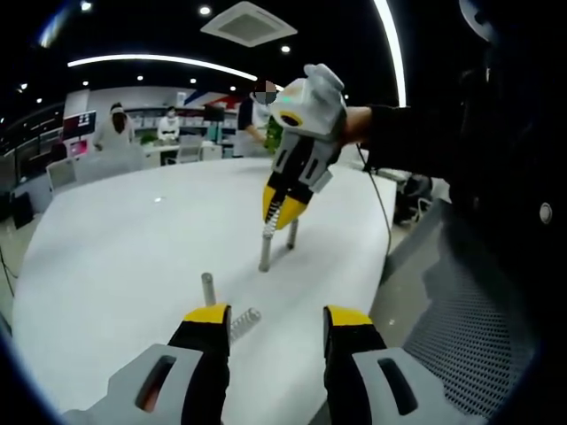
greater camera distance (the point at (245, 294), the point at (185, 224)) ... the point at (185, 224)
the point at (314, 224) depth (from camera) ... 18.0 inches
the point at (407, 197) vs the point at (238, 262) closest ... the point at (238, 262)
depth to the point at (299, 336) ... 7.1 inches
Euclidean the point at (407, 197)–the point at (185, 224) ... 117.7 inches
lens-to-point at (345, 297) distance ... 9.6 inches
